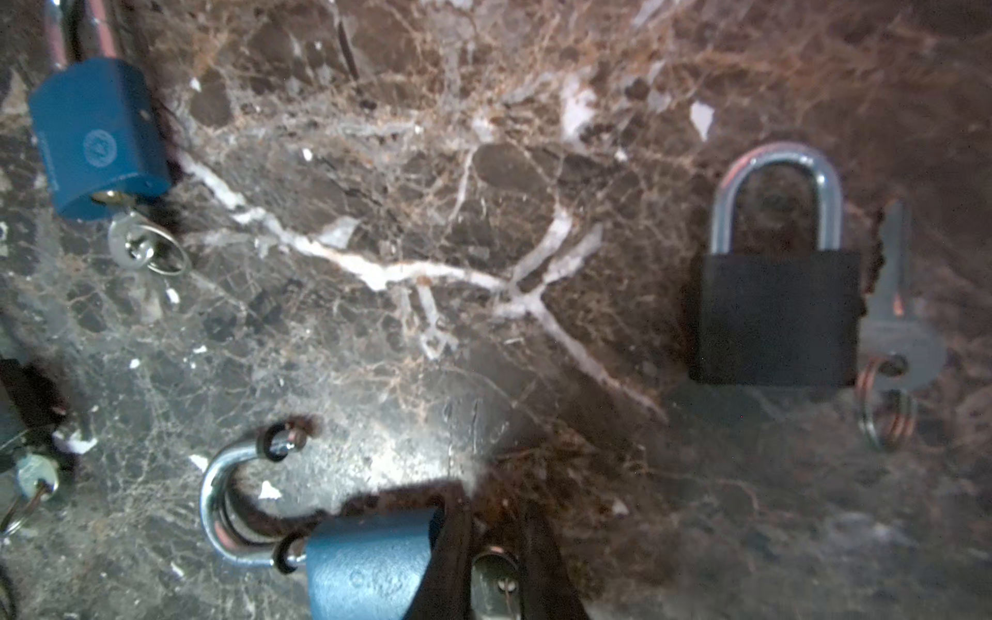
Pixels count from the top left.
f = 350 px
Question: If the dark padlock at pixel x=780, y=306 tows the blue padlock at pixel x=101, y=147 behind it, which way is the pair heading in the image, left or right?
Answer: right

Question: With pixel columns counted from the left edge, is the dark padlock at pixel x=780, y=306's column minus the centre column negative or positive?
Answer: positive

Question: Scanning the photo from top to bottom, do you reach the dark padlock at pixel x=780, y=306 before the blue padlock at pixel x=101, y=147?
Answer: no

